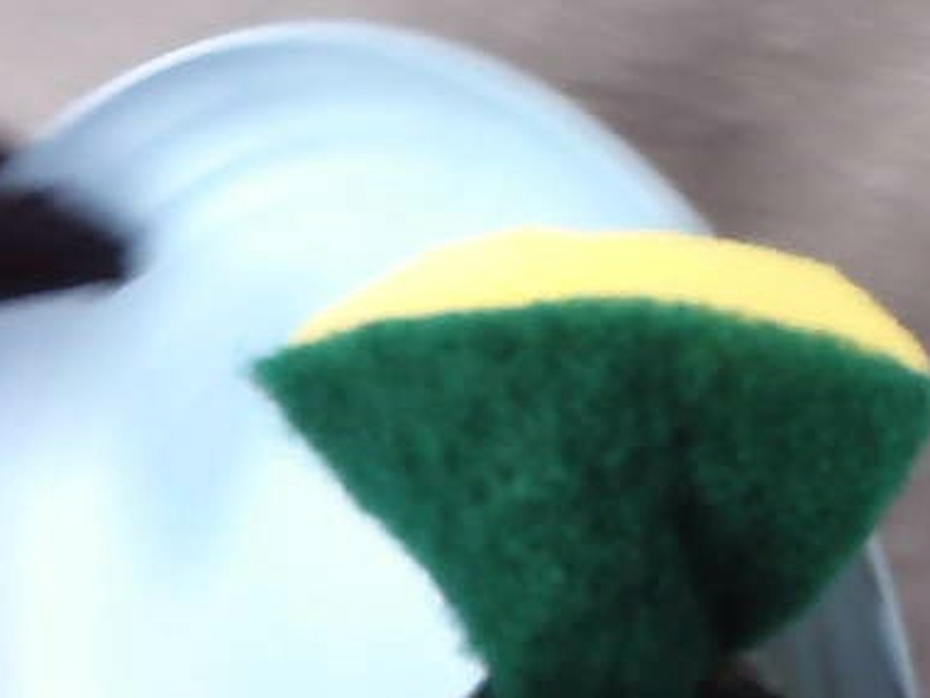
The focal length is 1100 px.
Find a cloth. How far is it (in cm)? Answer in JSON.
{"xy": [613, 484], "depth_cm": 8.9}
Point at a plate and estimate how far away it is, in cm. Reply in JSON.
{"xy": [164, 557], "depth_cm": 21.9}
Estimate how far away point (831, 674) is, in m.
0.170
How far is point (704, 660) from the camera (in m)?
0.096
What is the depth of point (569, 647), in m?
0.091
